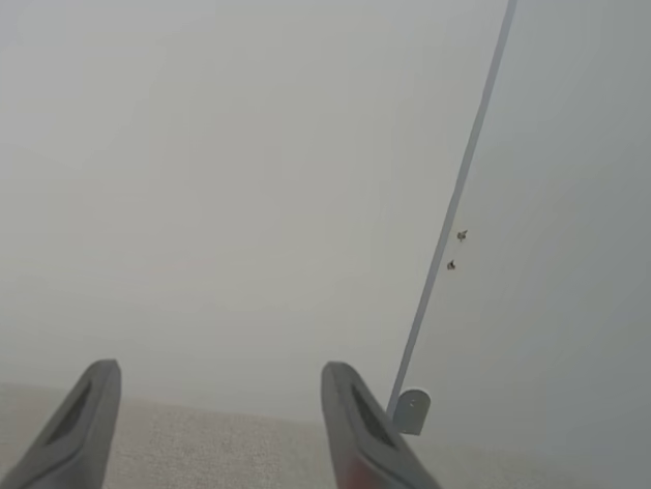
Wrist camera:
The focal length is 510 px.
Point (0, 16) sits 46.3 cm from the camera.
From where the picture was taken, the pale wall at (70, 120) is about 50.2 cm away.
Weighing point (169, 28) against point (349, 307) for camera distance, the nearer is point (169, 28).
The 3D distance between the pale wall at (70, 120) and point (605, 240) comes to 61.8 cm.
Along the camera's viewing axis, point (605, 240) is 67.9 cm out.
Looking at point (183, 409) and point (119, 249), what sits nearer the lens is point (183, 409).
